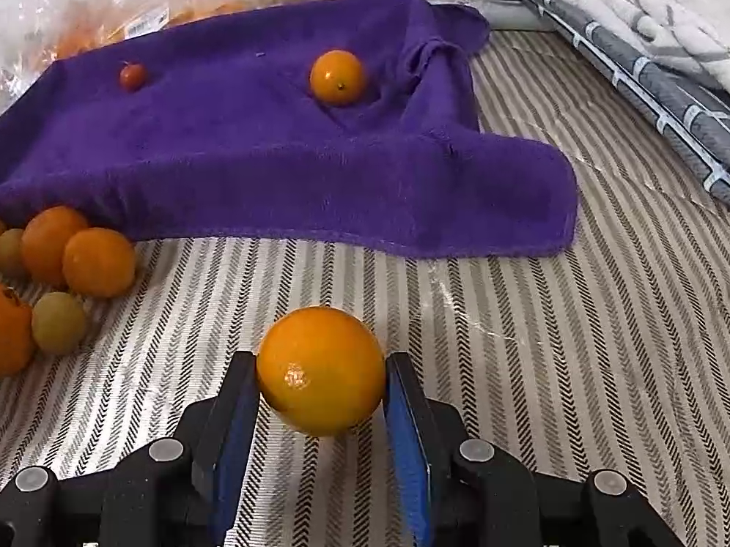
(1) Set the gripper width for the smaller orange seen at 338,74: how wide is it? (in meters) Reply in plain English.
Solution: In reality, the smaller orange seen at 338,74 is 0.031 metres wide.
(2) For this image, determine the depth of the striped bedcover seen at 701,351. (in meters) Reply in plain English.
Solution: The distance between the lens and the striped bedcover seen at 701,351 is 0.114 metres.
